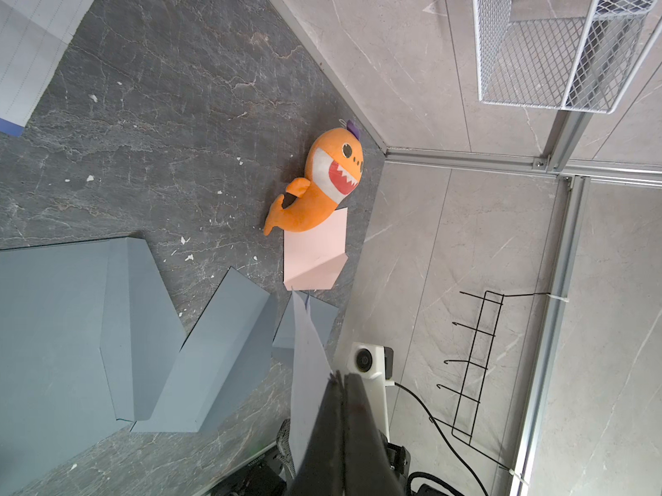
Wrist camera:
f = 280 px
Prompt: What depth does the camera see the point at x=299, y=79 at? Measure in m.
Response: 0.460 metres

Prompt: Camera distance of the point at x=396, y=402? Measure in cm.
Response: 77.4 centimetres

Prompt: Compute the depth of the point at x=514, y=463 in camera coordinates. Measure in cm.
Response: 60.7 centimetres

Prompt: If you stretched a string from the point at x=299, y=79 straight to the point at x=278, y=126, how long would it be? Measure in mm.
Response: 88 millimetres

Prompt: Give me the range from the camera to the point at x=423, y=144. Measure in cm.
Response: 75.8 centimetres

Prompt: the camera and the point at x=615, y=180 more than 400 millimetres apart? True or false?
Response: true

